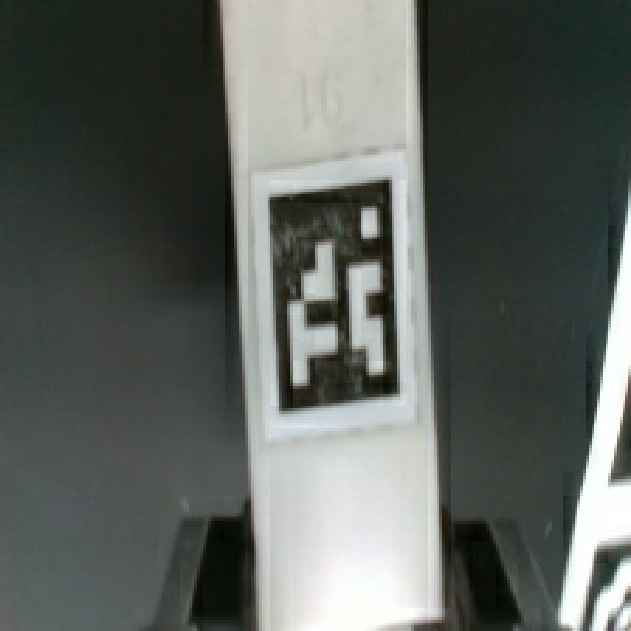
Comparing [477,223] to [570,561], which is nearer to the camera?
[477,223]

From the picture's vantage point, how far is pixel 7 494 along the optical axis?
104 millimetres

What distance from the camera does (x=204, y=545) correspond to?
0.077m

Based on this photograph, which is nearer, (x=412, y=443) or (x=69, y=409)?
(x=412, y=443)

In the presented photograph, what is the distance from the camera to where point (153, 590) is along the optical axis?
11.8cm

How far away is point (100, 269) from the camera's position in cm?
10.0

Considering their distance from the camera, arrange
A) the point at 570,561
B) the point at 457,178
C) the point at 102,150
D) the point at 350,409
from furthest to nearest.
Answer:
the point at 570,561, the point at 457,178, the point at 102,150, the point at 350,409

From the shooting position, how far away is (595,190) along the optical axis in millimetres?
129

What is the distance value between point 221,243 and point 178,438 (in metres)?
0.030

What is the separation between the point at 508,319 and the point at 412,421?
0.226 ft

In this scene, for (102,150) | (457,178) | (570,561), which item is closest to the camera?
(102,150)

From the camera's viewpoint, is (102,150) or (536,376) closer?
(102,150)

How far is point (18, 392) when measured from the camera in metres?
0.100

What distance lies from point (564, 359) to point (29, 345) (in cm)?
14.5

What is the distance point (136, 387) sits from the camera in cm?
10.7

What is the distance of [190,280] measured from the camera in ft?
0.345

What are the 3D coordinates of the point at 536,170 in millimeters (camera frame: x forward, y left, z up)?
(123, -60, 22)

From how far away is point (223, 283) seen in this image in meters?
0.107

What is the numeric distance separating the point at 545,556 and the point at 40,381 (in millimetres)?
154

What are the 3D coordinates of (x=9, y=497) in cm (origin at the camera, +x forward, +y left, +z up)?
(10.4, 7.3, -2.5)

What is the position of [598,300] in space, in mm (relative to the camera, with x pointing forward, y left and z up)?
(137, -85, 2)

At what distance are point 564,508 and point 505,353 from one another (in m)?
0.045

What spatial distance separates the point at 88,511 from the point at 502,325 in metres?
0.115
